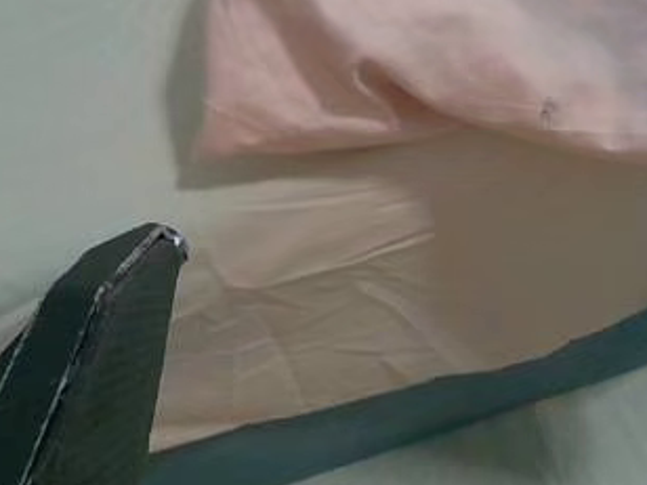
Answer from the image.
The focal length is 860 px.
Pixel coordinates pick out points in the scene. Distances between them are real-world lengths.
Input: Length of the straight line joining the spot at (461, 169) and the spot at (629, 156)?
Output: About 7.8 cm.
Input: Please report the distance between the lens and the spot at (629, 156).
Output: About 34.7 cm.
Input: Given the spot at (461, 169) and the spot at (40, 1), return the one closer to the camera.
Output: The spot at (461, 169).
Input: Which one is more distant from the lens: the spot at (223, 259) or the spot at (219, 427)?
Output: The spot at (219, 427).
Input: Depth reading at the spot at (93, 213)?
Output: About 41.8 cm.
Input: If you stretched a string from the spot at (40, 1) straight to the spot at (276, 288), how long would it be?
Output: About 22.7 cm.
Input: For this image, determine the depth of the spot at (276, 288).
Output: About 42.9 cm.
Input: What is the direct line distance between the spot at (223, 259) and the spot at (219, 427)?
Output: About 16.3 cm.
